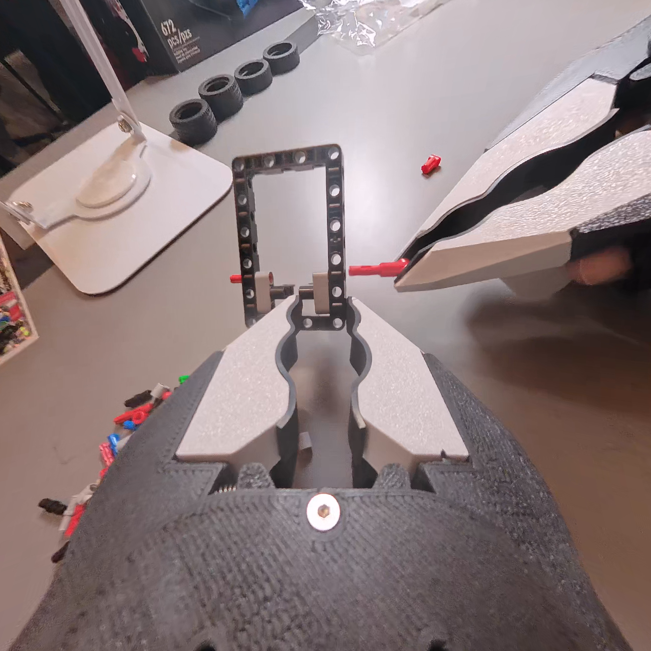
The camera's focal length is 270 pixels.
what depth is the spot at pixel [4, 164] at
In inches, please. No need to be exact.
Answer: 59 in.
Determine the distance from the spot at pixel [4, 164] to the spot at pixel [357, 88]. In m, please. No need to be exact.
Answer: 2.24 m.
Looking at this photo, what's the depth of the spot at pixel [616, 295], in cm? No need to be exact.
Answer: 16 cm.
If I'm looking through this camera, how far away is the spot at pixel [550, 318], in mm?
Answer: 160 mm.
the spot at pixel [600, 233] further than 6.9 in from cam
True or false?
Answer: False.
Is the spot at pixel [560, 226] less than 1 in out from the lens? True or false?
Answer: False.
